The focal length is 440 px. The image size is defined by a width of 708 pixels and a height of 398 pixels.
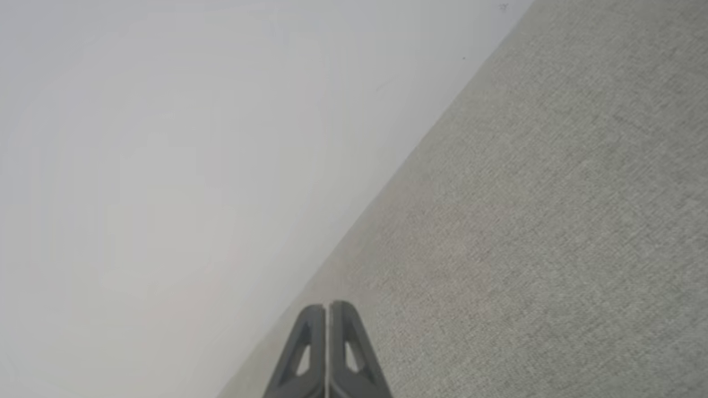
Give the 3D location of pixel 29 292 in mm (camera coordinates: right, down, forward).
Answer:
(-422, 121, 533)

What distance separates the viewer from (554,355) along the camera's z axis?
0.595 ft

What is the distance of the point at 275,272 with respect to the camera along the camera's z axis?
619mm

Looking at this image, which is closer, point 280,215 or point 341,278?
point 341,278

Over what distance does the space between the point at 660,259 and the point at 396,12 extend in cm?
41.9

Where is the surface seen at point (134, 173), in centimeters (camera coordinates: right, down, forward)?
(-25.5, -3.0, 50.3)

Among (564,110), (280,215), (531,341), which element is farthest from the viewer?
(280,215)

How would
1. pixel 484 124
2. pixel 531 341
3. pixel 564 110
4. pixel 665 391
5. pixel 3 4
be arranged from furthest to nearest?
pixel 3 4
pixel 484 124
pixel 564 110
pixel 531 341
pixel 665 391

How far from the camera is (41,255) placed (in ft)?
1.693

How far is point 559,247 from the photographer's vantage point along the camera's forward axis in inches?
8.12

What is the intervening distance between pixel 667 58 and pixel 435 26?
1.118 ft

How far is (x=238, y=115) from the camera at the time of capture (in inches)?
20.21

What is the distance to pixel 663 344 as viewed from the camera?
15.3cm

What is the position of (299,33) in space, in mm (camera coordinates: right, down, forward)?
(-60, -182, 503)

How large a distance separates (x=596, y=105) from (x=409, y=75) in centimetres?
33.1

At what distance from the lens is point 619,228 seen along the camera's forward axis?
7.38 inches

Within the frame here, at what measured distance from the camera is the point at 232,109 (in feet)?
1.670

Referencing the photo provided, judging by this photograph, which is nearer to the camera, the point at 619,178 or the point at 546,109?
the point at 619,178

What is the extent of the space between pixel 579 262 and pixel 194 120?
0.428 metres

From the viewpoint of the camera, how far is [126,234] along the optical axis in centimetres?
53.1

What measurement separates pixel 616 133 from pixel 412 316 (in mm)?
140

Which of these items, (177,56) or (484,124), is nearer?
(484,124)
